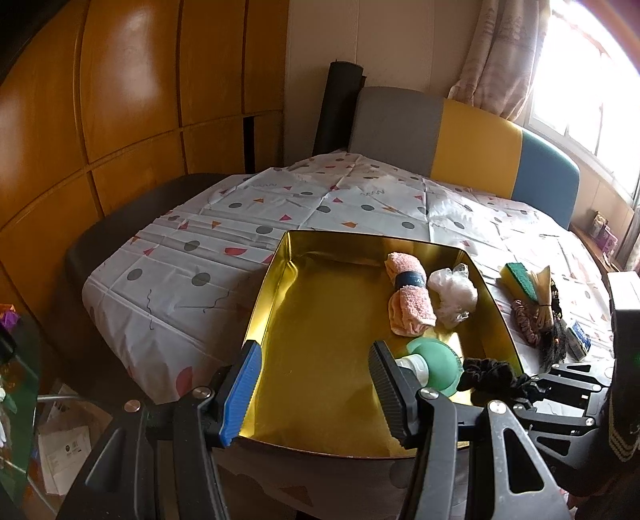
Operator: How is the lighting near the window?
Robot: It is very bright and overexposed.
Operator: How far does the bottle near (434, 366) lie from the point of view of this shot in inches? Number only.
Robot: 8.0
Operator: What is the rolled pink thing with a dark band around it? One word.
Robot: Towel
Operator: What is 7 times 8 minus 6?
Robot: It is 50
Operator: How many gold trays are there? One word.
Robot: One
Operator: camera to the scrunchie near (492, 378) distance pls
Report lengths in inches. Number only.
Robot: 5.4
